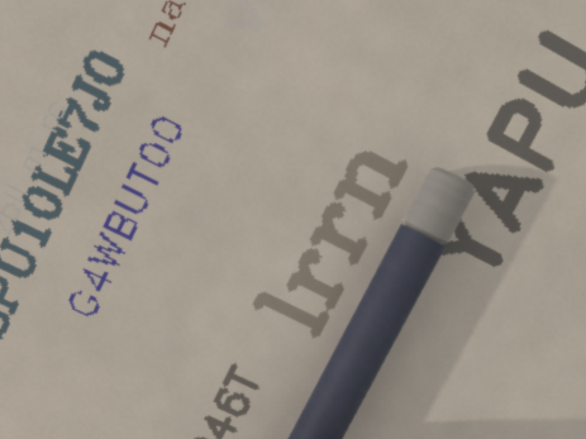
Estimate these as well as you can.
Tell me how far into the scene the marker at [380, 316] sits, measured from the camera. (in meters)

0.113

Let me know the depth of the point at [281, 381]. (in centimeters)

12.7

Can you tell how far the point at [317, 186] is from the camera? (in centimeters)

12.3

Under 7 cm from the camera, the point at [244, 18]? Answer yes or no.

no

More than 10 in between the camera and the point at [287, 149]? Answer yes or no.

no

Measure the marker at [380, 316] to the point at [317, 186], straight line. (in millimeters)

33

